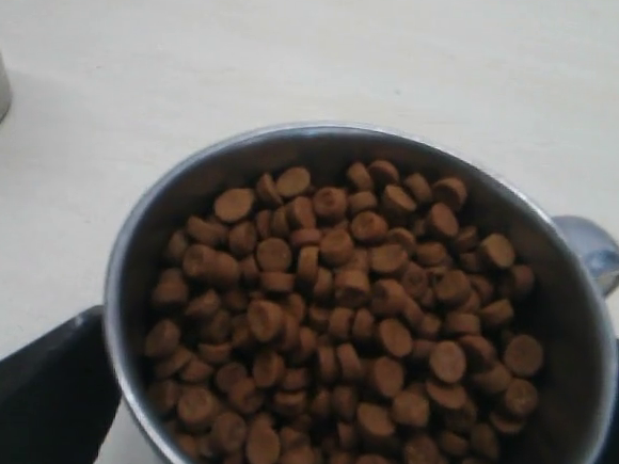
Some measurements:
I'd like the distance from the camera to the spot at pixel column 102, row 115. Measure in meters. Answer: It's about 0.234m away.
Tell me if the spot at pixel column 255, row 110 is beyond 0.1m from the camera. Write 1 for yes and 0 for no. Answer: 1
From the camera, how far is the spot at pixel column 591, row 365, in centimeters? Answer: About 9.2cm from the camera.
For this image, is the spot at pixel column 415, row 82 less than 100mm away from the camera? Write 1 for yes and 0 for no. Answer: 0
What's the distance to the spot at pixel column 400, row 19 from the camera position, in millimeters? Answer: The camera is 342mm from the spot at pixel column 400, row 19.
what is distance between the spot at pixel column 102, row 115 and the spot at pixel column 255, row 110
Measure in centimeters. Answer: Looks like 7.0cm.
